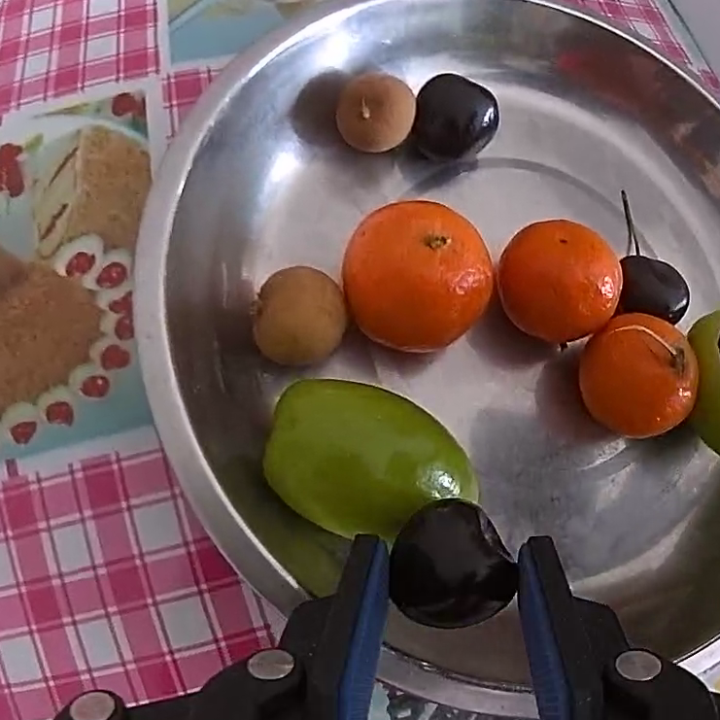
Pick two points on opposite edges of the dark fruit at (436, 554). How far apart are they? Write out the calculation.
Physical size ≈ 2.7 cm
Edge pixels: (413, 515), (477, 623)
Size in the image = √((477 − 413)² + (623 − 515)²) = 126 px
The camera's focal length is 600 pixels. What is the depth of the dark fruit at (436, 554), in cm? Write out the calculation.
Distance from the camera = focal length × physical size ÷ size in the image = 600 × 2.7 ÷ 126 = 12.9 cm
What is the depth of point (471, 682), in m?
0.126
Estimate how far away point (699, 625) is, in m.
0.156
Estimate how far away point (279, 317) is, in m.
0.144
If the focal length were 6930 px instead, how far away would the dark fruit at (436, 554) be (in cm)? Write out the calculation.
Distance from the camera = focal length × physical size ÷ size in the image = 6930 × 2.7 ÷ 126 = 148.5 cm
